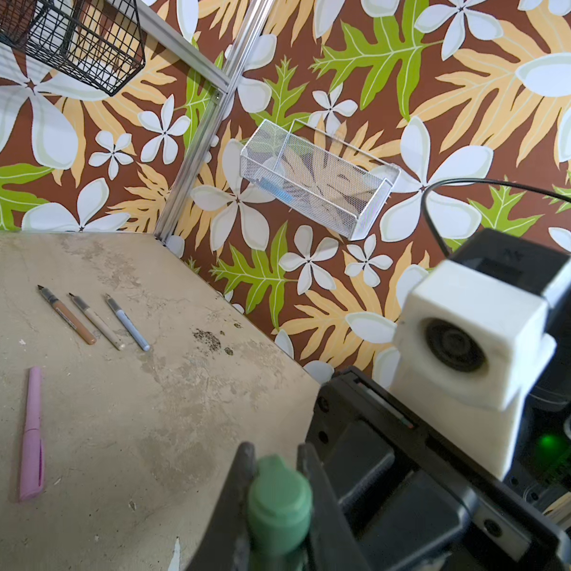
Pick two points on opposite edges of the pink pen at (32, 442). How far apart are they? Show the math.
True size ≈ 13.2 cm
Edges: (31, 497), (34, 366)
Apparent size = sqrt((34 - 31)^2 + (497 - 366)^2) = 131 px
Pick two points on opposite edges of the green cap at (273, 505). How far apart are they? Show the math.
True size ≈ 1.2 cm
Edges: (248, 505), (311, 505)
Apparent size = 311 - 248 = 63 px
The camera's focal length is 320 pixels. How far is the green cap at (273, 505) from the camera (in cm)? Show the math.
Depth = focal length * true size / apparent size = 320 * 1.2 / 63 = 6.1 cm
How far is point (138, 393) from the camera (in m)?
0.412
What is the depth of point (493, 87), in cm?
55.2
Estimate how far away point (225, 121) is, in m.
0.787
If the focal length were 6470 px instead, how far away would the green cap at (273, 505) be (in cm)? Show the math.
Depth = focal length * true size / apparent size = 6470 * 1.2 / 63 = 123.2 cm
